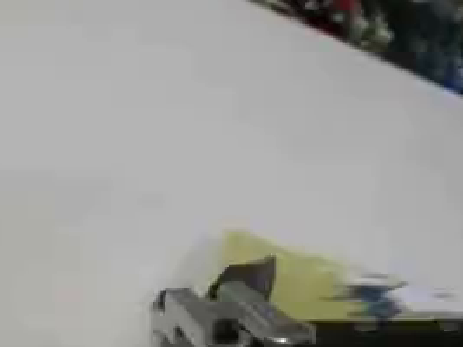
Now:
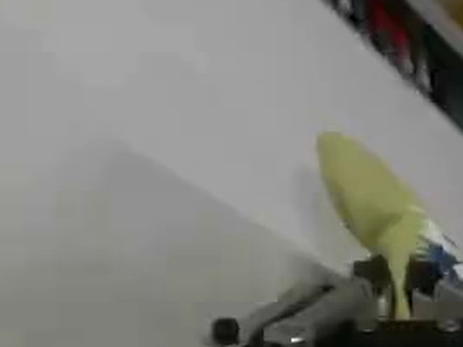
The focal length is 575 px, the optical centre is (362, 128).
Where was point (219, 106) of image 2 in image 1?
[43, 90]
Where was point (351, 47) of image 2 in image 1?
[227, 10]
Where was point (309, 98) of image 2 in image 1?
[166, 63]
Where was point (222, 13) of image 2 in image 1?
[52, 9]
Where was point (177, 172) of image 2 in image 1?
out of view
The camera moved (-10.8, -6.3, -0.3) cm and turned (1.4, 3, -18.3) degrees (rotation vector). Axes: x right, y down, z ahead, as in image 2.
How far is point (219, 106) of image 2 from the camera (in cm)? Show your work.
Match in image 1: (43, 90)
Lens distortion: small
Corrected for the turn = (43, 90) rotated by (-1.4, -3, 18.3) degrees = (31, -3)
Disparity in x = 31 - 219 = -188 px
Pixels from centre = 31 - 362 = -331 px
Depth = (focal length * move right - pixels from centre * move ahead) / disparity = (575 * (-10.8) - (-331) * (-0.3)) / (-188) = (-6210 - 99.3) / (-188) = -6309.3 / (-188) = 33.6 cm
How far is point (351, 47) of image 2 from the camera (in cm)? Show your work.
Match in image 1: (227, 10)
Lens distortion: small
Corrected for the turn = (227, 10) rotated by (-1.4, -3, 18.3) degrees = (238, -18)
Disparity in x = 238 - 351 = -113 px
Pixels from centre = 238 - 362 = -124 px
Depth = (focal length * move right - pixels from centre * move ahead) / disparity = (575 * (-10.8) - (-124) * (-0.3)) / (-113) = (-6210 - 37.2) / (-113) = -6247.2 / (-113) = 55.3 cm
